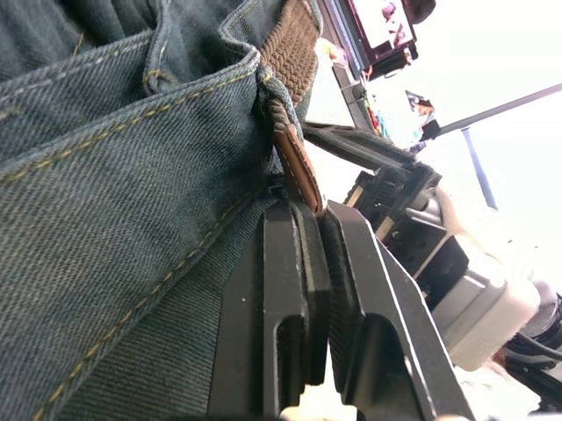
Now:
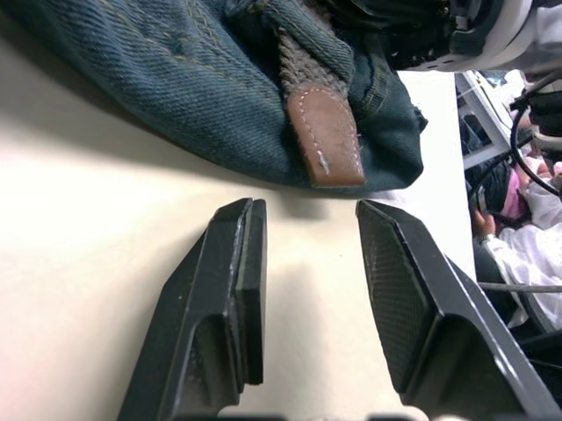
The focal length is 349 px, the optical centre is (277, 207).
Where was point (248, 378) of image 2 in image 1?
on the gripper
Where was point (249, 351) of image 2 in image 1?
on the gripper
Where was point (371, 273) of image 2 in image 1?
on the gripper
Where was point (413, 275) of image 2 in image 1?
on the gripper
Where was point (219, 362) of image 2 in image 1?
on the gripper
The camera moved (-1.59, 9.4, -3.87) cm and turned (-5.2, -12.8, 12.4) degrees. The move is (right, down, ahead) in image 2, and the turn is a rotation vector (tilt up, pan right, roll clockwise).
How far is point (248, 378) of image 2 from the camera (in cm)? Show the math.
Match in image 1: it moves with the camera, so can't triangulate
Depth by eye ≈ 6.9 cm
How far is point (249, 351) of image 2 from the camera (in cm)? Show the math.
Match in image 1: it moves with the camera, so can't triangulate
Depth by eye ≈ 6.6 cm
